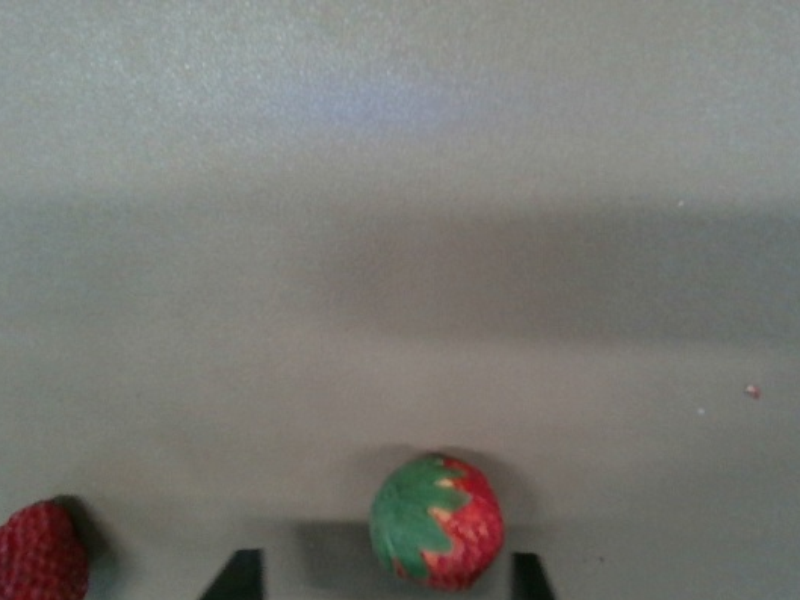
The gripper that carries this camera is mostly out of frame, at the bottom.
left or right from the jaws to the strawberry located at 14,588 - left
